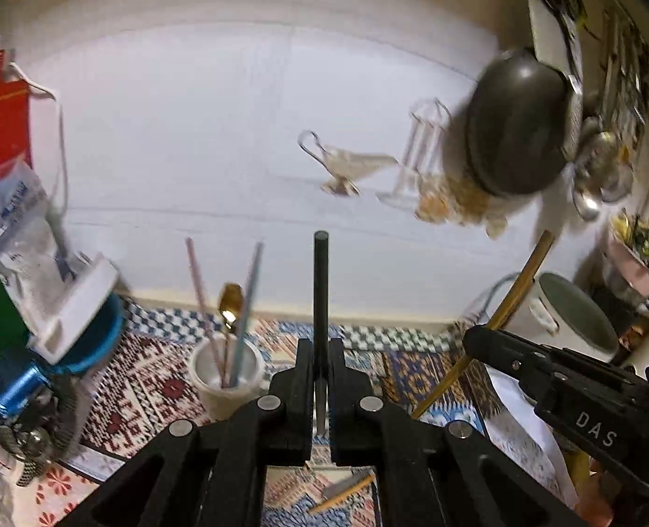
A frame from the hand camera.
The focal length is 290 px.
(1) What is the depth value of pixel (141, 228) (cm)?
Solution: 37.0 cm.
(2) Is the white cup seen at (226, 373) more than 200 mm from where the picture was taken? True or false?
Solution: True.
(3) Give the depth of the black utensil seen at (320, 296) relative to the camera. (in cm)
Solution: 13.6 cm.
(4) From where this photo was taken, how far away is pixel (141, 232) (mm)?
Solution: 374 mm.
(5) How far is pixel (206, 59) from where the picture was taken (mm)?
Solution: 256 mm.
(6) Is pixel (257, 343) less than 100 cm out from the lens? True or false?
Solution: True.
